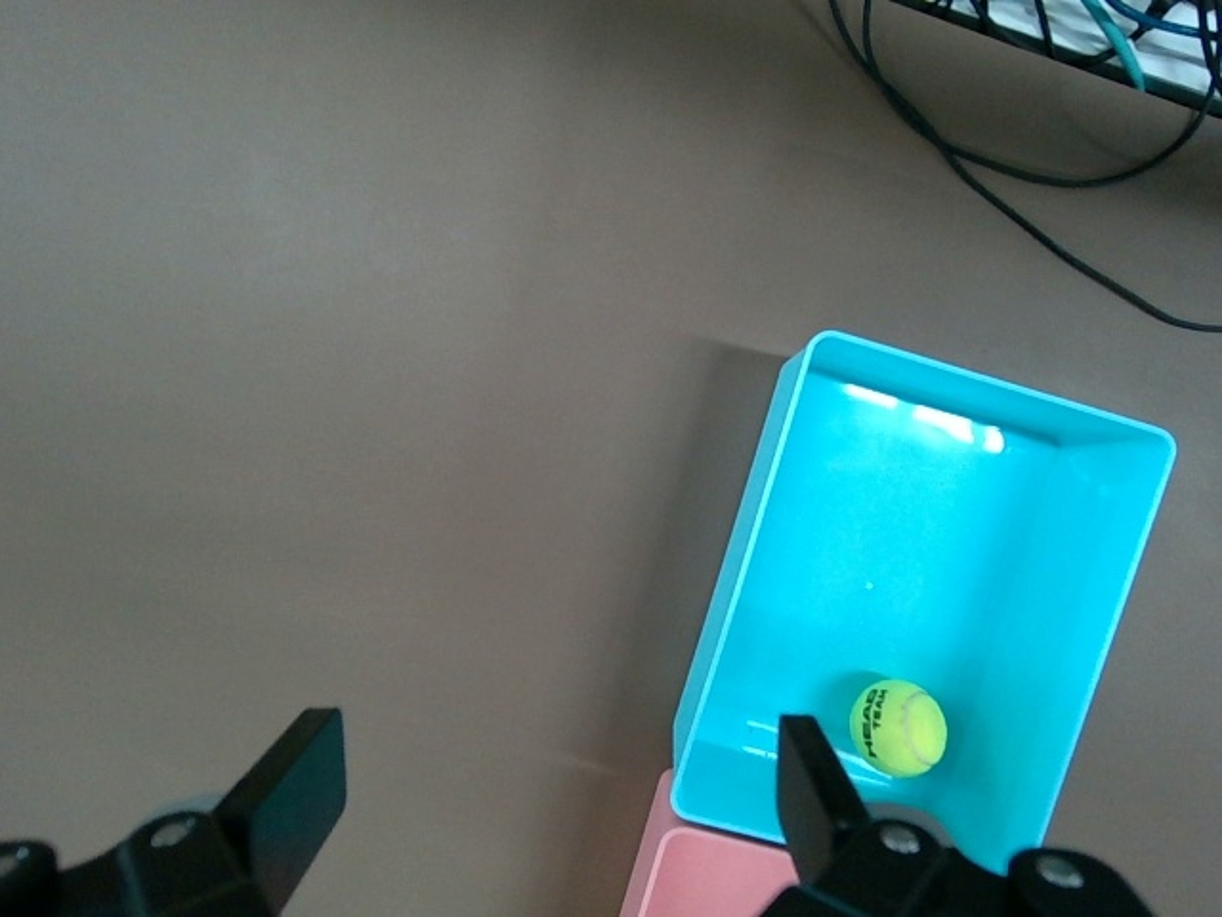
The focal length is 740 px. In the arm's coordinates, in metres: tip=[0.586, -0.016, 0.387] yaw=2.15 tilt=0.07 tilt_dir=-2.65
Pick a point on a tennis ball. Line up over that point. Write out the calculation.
Tennis ball: at (898, 725)
Going straight down, the gripper lands at: (594, 515)
Offset right in the picture ≈ 0.204 m
Offset up in the picture ≈ -0.137 m
Picture right, in the arm's axes = (cos(yaw), sin(yaw)) = (cos(2.15), sin(2.15)) = (-0.547, 0.837)
Picture up, in the arm's axes = (-sin(yaw), cos(yaw)) = (-0.837, -0.547)
Move = offset right * picture right + offset up * picture up = 0.204 * (-0.547, 0.837) + (-0.137) * (-0.837, -0.547) = (0.003, 0.246) m
New position = tip + move = (0.586, -0.016) + (0.003, 0.246) = (0.589, 0.230) m
Distance to move = sqrt(0.003^2 + 0.246^2) = 0.246 m
Already lined up (within 0.02 m)? 0.246 >= 0.02, so no
